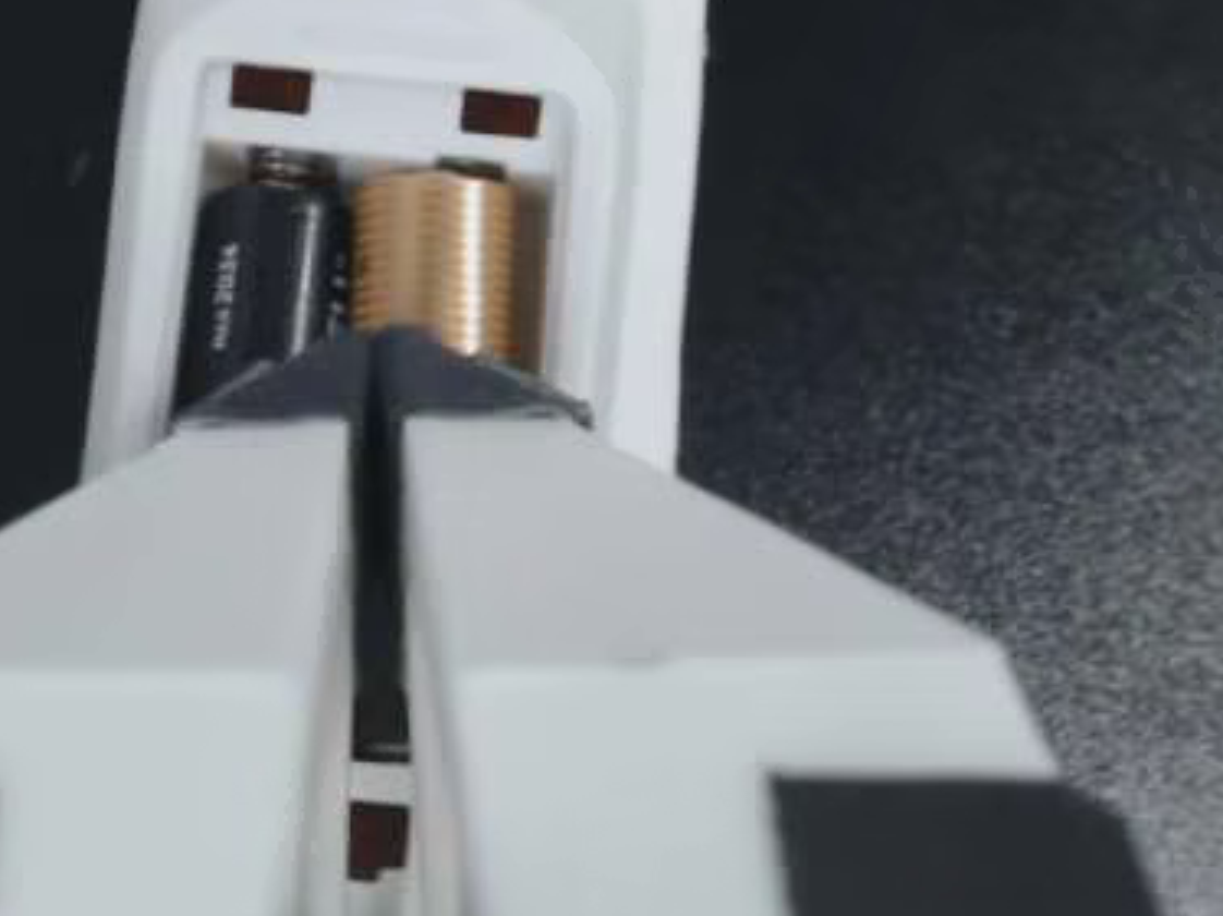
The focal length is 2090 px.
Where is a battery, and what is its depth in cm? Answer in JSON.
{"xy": [276, 233], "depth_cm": 19.5}
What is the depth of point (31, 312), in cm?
21.9
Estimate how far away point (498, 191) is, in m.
0.193
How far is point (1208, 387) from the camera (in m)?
0.222
